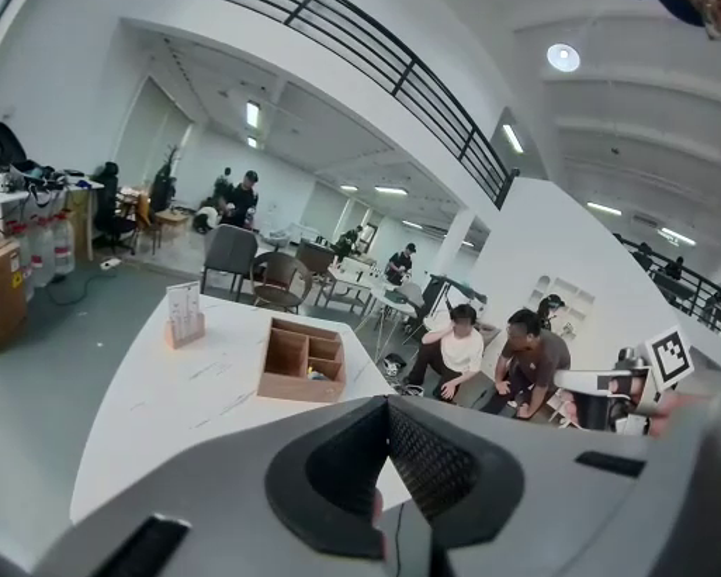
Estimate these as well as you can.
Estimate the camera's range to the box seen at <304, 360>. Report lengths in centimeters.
48.9 centimeters
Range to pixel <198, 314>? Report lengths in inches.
19.1 inches
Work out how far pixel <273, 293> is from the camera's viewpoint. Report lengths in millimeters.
1810 millimeters
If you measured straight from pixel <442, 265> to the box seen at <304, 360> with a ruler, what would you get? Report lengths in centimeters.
349.9 centimeters
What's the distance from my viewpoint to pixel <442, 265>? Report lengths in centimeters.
356.0 centimeters
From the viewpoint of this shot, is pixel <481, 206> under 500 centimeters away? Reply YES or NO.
YES
